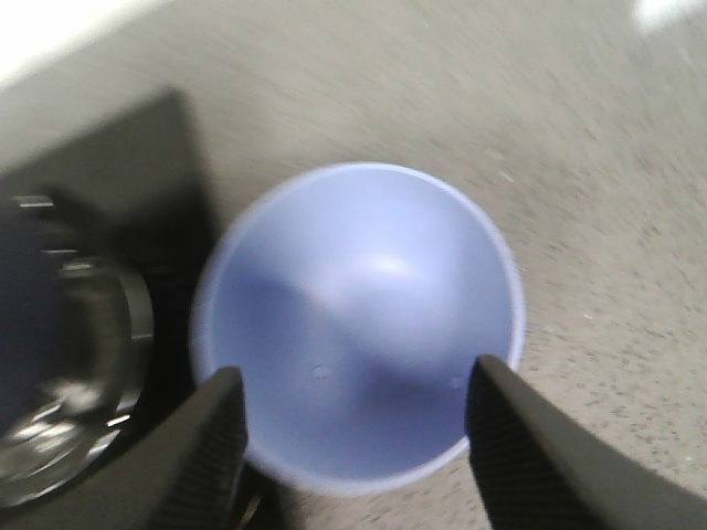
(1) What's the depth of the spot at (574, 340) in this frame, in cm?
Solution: I'd estimate 27.8 cm.
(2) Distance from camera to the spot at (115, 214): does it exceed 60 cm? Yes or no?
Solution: No
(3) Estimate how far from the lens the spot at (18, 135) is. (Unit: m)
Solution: About 0.467 m from the camera.
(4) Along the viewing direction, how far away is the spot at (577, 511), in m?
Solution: 0.065 m.
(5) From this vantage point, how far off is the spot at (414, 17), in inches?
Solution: It's roughly 15.3 in from the lens.
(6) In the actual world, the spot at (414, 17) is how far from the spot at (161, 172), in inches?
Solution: Somewhere around 8.5 in.
